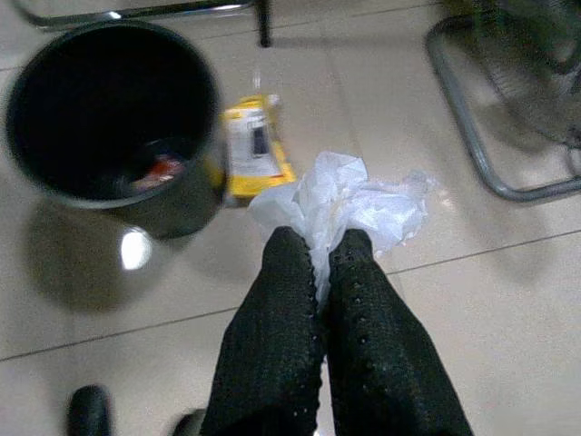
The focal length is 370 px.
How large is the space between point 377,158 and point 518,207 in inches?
12.10

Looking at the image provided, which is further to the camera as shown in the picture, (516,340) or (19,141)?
(516,340)

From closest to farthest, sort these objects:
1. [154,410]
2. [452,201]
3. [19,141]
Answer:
1. [19,141]
2. [154,410]
3. [452,201]

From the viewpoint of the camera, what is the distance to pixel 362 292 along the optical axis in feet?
0.213

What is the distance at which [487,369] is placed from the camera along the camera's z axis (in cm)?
66.9

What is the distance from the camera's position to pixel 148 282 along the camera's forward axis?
681mm

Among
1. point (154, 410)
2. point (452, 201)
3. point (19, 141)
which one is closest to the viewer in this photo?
point (19, 141)

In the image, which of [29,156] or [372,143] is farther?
[372,143]

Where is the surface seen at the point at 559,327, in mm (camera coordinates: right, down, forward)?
(516, 214, 693)

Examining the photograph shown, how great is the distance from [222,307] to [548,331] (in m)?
0.618

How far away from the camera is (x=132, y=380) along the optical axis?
25.25 inches

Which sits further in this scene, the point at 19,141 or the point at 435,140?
the point at 435,140

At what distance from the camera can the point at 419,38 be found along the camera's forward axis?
84.6cm

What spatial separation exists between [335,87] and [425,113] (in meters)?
0.204

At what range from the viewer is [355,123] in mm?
780

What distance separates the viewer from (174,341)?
659 millimetres

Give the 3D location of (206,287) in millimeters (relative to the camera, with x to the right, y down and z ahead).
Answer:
(-153, 135, 682)

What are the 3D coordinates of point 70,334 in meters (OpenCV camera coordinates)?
(-0.392, 0.215, 0.655)

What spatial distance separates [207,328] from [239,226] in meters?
0.196

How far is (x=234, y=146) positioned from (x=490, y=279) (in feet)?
1.846

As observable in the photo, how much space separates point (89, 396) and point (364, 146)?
2.257 feet

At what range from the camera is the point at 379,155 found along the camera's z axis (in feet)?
2.499

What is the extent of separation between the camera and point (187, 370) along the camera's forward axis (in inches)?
25.49
